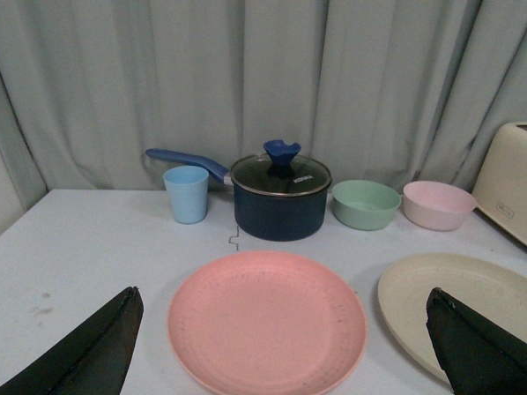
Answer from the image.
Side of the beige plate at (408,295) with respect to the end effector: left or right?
Right

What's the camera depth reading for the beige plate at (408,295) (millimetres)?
454 millimeters

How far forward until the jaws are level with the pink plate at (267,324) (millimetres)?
230 millimeters

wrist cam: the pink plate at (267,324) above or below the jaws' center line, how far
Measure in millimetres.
261 millimeters down

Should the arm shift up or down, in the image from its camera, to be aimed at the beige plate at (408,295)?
Down

